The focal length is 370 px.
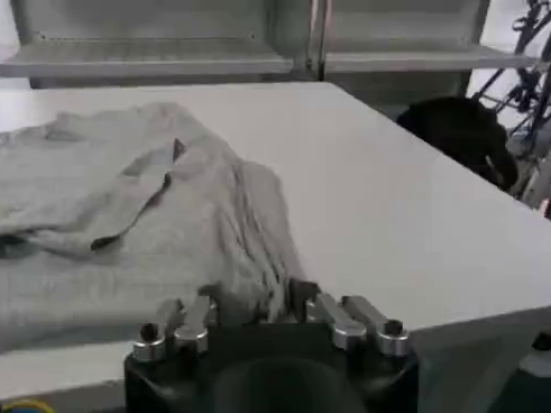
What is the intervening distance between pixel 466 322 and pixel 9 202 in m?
0.36

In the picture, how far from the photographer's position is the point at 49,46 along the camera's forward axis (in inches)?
48.74

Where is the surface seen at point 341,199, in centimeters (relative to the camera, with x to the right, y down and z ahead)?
(6.2, -0.7, 35.8)

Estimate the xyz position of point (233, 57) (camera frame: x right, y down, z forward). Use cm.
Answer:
(-14.1, -49.6, 124.3)

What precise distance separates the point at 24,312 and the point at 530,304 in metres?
0.32

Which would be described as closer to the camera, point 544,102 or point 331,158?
point 331,158

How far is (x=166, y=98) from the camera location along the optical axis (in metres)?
0.61

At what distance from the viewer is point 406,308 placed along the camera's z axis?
0.24 meters

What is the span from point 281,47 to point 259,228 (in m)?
1.26

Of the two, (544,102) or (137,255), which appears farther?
(544,102)

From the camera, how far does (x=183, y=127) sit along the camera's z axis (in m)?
0.47

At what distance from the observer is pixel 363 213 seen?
13.30 inches

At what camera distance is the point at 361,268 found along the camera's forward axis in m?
0.27

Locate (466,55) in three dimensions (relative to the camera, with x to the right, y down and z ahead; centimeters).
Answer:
(74.1, -58.8, 150.4)

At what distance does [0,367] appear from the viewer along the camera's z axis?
0.18 m

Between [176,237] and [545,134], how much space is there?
2079 millimetres

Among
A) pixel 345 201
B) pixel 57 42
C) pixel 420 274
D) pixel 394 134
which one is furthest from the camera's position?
pixel 57 42

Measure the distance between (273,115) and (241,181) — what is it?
242mm

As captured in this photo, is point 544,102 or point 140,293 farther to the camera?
point 544,102

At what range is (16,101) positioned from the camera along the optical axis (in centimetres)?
55.8

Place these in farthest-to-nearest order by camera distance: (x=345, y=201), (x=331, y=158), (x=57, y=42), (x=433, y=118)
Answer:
(x=433, y=118) > (x=57, y=42) > (x=331, y=158) > (x=345, y=201)

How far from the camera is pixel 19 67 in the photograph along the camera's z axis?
1.02 metres

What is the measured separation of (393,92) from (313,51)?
77.0 cm
